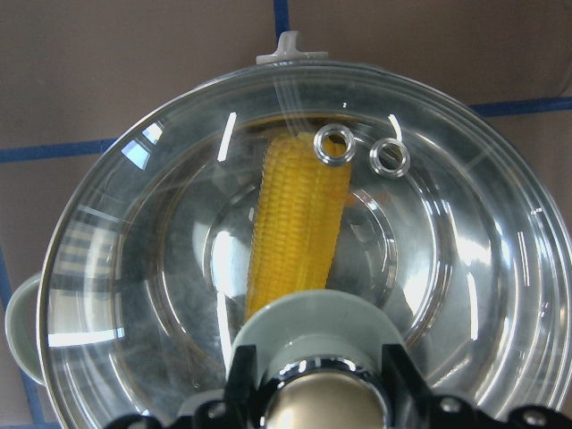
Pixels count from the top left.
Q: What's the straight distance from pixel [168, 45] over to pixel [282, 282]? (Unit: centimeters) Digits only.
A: 18.6
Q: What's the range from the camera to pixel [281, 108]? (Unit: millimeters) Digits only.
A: 191
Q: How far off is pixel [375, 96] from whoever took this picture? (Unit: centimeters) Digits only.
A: 18.7
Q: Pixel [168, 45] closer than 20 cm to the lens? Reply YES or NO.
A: NO
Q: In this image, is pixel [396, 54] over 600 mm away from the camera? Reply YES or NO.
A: NO
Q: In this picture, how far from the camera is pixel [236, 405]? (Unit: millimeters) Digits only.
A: 114
